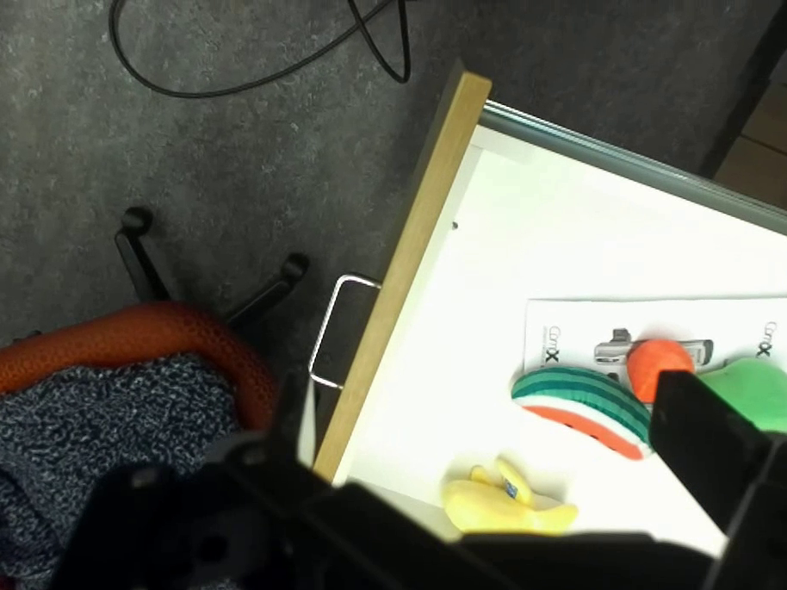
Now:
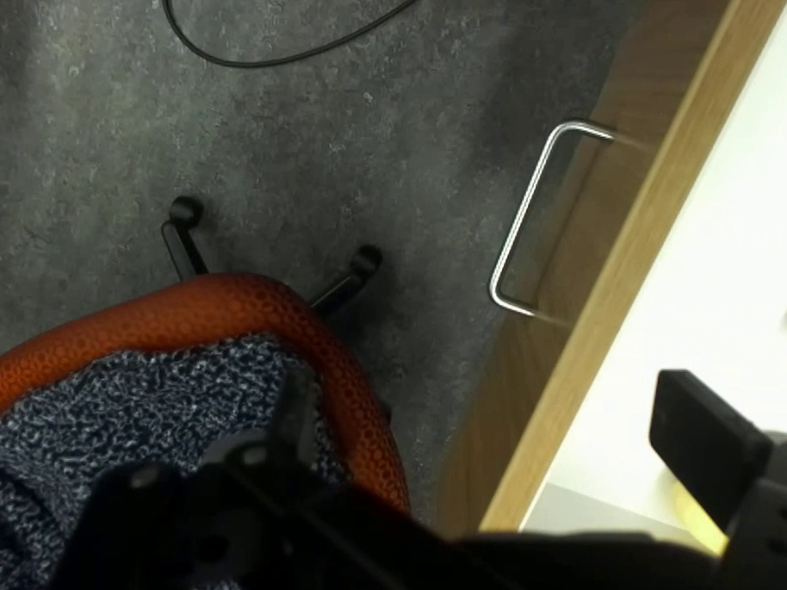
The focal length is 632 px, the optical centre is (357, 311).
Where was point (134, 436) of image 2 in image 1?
[88, 432]
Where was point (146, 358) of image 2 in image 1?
[95, 373]
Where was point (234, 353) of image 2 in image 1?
[165, 371]
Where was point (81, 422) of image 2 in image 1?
[45, 421]
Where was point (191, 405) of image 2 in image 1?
[132, 409]
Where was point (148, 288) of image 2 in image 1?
[106, 283]
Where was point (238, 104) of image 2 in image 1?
[181, 128]
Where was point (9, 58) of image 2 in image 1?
out of view
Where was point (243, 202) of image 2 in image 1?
[188, 213]
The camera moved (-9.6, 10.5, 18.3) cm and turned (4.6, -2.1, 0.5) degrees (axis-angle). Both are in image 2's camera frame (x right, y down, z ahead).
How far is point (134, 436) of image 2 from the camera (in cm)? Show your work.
In image 1: (88, 432)
Lens distortion: small
Without the rotation = (88, 432) rotated by (-4.6, 2.1, -0.5) degrees = (111, 486)
Shift in y = 486 − 436 = 50 px
Pixels from centre = 486 − 311 = 175 px
Depth = (focal length × move down − pixels from centre × move ahead) ÷ shift = (632 × 10.5 − 175 × 18.3) ÷ 50 = (6636 − 3202.5) ÷ 50 = 3433.5 ÷ 50 = 68.7 cm
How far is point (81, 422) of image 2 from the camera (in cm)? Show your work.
In image 1: (45, 421)
Lens distortion: small
Without the rotation = (45, 421) rotated by (-4.6, 2.1, -0.5) degrees = (69, 474)
Shift in y = 474 − 422 = 52 px
Pixels from centre = 474 − 311 = 163 px
Depth = (focal length × move down − pixels from centre × move ahead) ÷ shift = (632 × 10.5 − 163 × 18.3) ÷ 52 = (6636 − 2982.9) ÷ 52 = 3653.1 ÷ 52 = 70.3 cm
